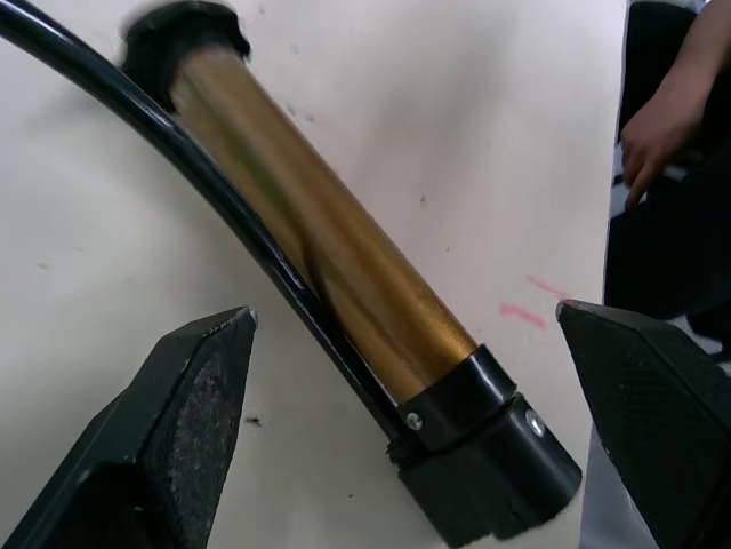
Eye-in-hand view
<question>How far does the camera sit from the point at (508, 514)?</question>
<answer>110 mm</answer>
<question>How far does the camera sit from the point at (412, 157)?</question>
<answer>196 mm</answer>
<question>How far does the camera sit from the point at (265, 232)?</question>
<answer>122 mm</answer>
<question>How far does the camera sit from the point at (473, 93)?</question>
<answer>233 mm</answer>
<question>How far does the camera sit from the point at (363, 165)?</question>
<answer>185 mm</answer>
